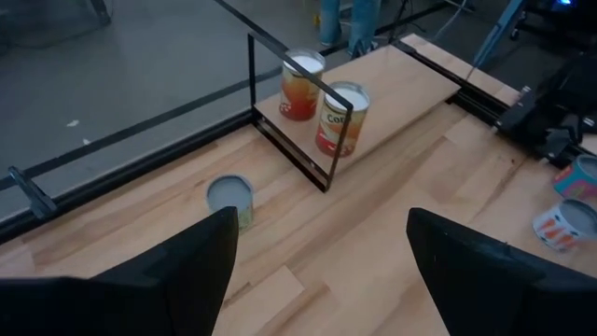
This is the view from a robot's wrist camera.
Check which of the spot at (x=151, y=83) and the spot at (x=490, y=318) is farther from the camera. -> spot at (x=151, y=83)
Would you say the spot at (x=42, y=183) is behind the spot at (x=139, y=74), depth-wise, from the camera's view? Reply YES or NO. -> NO.
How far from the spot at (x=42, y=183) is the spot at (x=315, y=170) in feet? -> 5.1
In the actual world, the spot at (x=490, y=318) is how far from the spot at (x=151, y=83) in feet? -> 7.3
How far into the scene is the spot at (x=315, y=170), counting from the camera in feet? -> 1.6
